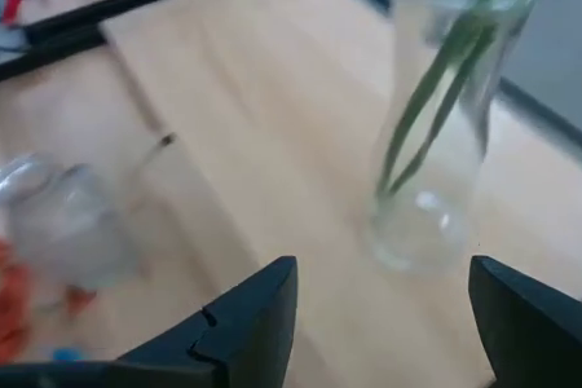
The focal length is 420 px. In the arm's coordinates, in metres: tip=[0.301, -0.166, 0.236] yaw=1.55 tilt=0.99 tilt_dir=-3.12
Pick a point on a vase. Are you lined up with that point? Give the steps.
Vase: pixel (461, 16)
Going straight down, the gripper lands at: (387, 377)
Error right in the picture ≈ 0.021 m
Error up in the picture ≈ 0.063 m
Picture right, in the arm's axes = (cos(yaw), sin(yaw)) = (cos(1.55), sin(1.55)) = (0.021, 1.000)
Picture up, in the arm's axes = (-sin(yaw), cos(yaw)) = (-1.000, 0.021)
Move = error right × picture right + error up × picture up = 0.021 × (0.021, 1.000) + 0.063 × (-1.000, 0.021) = (-0.063, 0.022) m
New position = tip + move = (0.301, -0.166) + (-0.063, 0.022) = (0.238, -0.144) m
Length of the move = √((-0.063)² + 0.022²) = 0.067 m
Lined up (within 0.02 m)? 0.067 ≥ 0.02, so no
